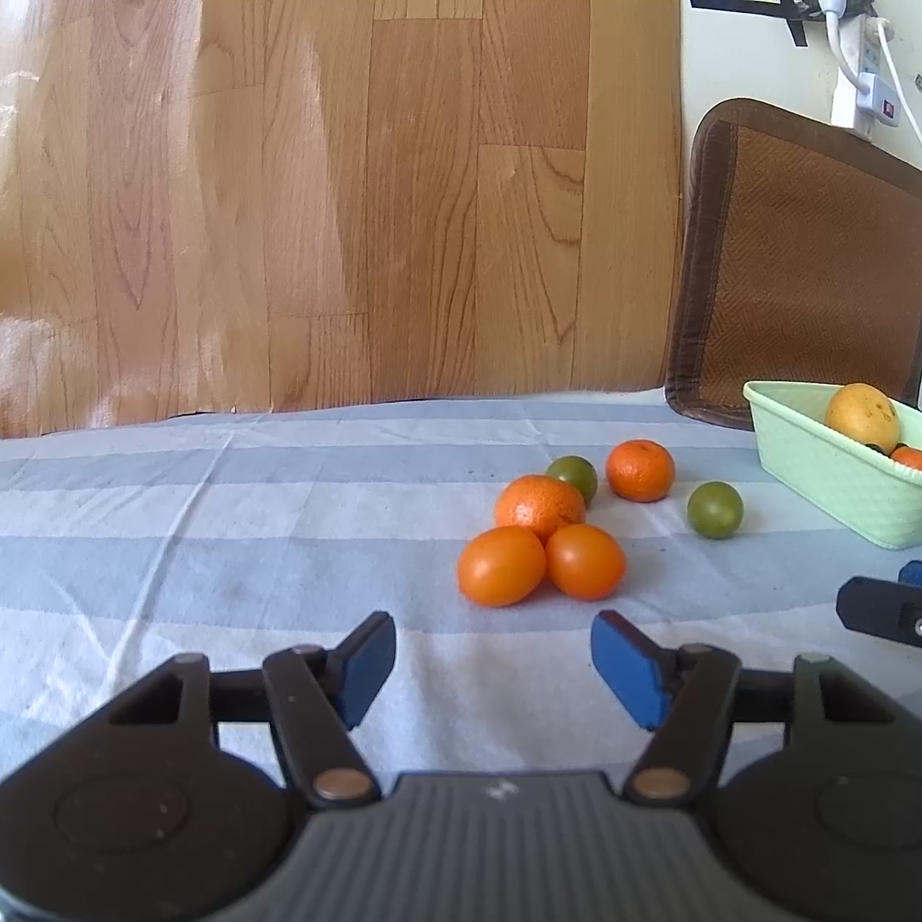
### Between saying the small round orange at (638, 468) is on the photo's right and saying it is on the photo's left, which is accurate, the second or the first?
The first.

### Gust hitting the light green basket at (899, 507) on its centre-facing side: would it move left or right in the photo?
Right.

